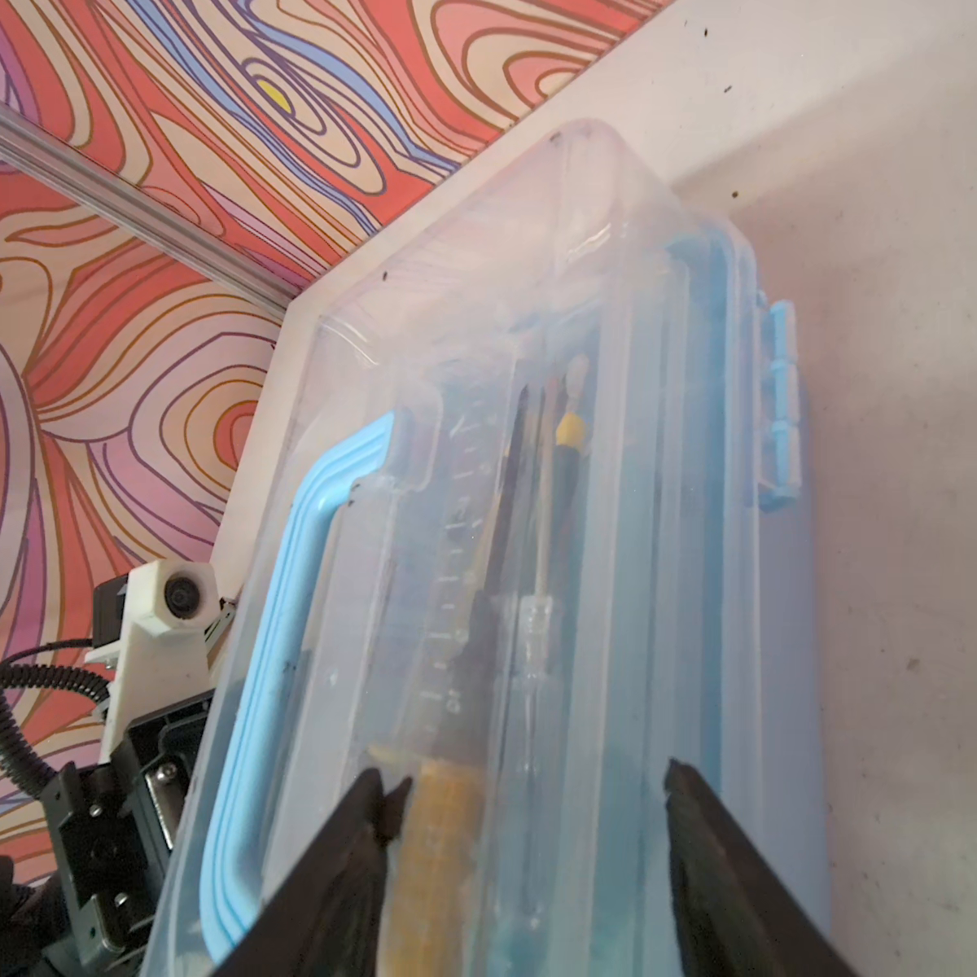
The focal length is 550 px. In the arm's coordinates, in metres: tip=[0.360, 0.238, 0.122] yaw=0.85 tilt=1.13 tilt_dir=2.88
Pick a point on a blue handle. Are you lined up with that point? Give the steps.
Blue handle: at (231, 856)
Where the gripper would land if it went straight down: (770, 790)
Error right in the image ≈ -0.094 m
Error up in the image ≈ -0.012 m
Image right, in the arm's axes = (cos(yaw), sin(yaw)) = (cos(0.85), sin(0.85)) = (0.660, 0.751)
Image up, in the arm's axes = (-sin(yaw), cos(yaw)) = (-0.751, 0.660)
Move = error right * image right + error up * image up = -0.094 * (0.660, 0.751) + (-0.012) * (-0.751, 0.660) = (-0.053, -0.079) m
Target = tip + move = (0.360, 0.238) + (-0.053, -0.079) = (0.307, 0.159) m
Length of the move = sqrt((-0.053)^2 + (-0.079)^2) = 0.095 m
Lined up (within 0.02 m)? 0.095 >= 0.02, so no
